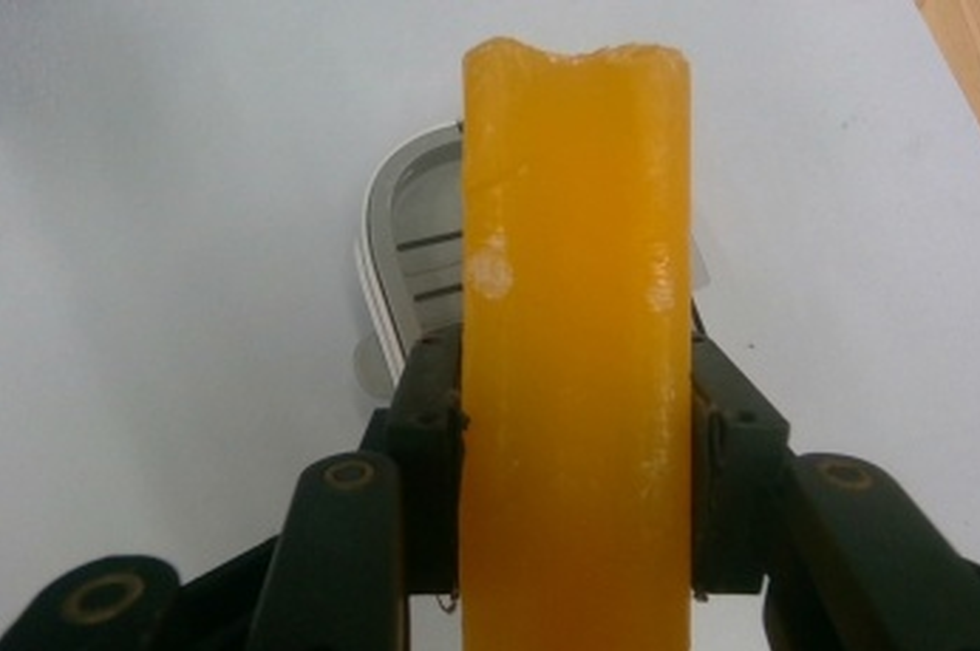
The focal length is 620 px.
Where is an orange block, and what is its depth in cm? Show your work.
Position in the image: (576, 352)
Edge pixels: (464, 359), (690, 361)
Apparent size = √((690 - 464)² + (361 - 359)²) = 226 px
Actual size ≈ 3.0 cm
Depth = focal length × actual size / apparent size = 620 × 3.0 / 226 = 8.2 cm
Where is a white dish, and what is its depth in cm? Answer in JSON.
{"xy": [412, 261], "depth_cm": 18.0}
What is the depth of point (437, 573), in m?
0.080
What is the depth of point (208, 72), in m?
0.231
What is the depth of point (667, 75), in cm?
8.2
